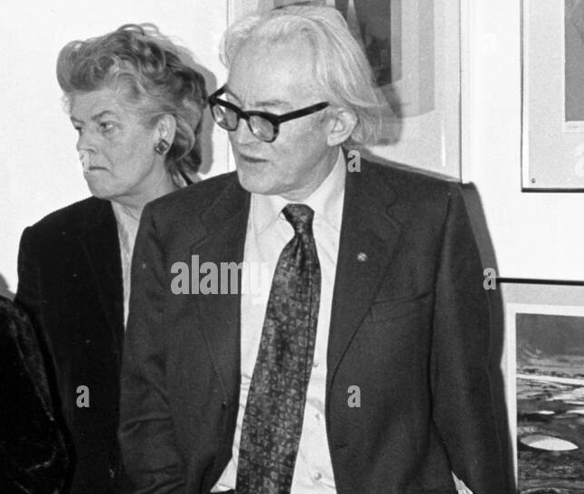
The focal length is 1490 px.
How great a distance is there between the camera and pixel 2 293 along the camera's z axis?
435 centimetres

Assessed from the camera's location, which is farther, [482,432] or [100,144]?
[100,144]

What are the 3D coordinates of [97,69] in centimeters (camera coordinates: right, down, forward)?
(-45, -41, 344)

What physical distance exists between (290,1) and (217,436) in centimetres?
173

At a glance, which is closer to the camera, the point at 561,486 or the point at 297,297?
the point at 297,297

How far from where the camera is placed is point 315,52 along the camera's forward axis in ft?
8.98

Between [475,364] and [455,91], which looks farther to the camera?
[455,91]

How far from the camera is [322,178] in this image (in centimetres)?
278

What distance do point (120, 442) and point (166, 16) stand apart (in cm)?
194

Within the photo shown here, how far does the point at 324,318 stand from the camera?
8.80 ft

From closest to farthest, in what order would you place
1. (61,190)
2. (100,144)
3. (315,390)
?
(315,390) < (100,144) < (61,190)

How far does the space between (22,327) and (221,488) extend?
68cm

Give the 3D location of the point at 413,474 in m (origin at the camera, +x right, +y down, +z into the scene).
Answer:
(0.22, 0.40, 2.63)

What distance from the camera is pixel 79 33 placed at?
14.7 ft

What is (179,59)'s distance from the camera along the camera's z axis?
3.57m

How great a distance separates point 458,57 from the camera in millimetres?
3649

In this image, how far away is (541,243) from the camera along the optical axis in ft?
11.6

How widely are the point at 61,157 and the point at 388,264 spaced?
1.97m

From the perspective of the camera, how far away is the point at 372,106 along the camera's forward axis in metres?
2.77

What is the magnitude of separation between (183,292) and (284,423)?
0.34 m

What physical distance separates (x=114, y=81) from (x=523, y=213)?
1.01 meters

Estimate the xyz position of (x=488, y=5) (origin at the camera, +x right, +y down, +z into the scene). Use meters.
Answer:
(0.47, -0.57, 3.61)

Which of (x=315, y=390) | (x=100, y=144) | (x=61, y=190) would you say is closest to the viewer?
(x=315, y=390)
